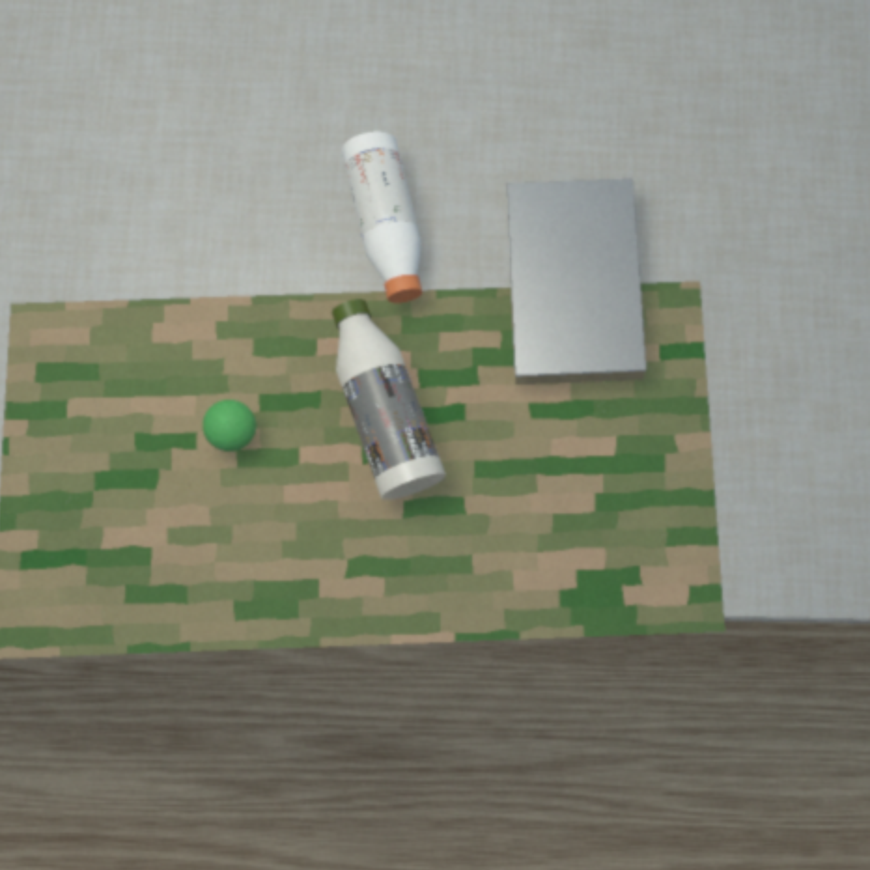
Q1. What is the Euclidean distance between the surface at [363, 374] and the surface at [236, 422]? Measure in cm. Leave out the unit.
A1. 11

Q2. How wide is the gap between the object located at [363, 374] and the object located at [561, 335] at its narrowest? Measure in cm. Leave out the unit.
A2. 8

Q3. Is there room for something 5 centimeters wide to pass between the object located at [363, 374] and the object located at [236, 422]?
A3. Yes

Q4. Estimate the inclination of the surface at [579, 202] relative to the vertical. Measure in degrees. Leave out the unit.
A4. 90

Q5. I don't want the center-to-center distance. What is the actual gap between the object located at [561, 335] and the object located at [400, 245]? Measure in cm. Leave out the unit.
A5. 7

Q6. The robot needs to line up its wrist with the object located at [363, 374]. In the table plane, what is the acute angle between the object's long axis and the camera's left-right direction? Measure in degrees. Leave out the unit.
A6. 70

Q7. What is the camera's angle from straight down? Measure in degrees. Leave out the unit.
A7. 13

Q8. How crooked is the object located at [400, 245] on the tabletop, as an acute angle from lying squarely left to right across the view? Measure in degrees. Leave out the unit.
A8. 77

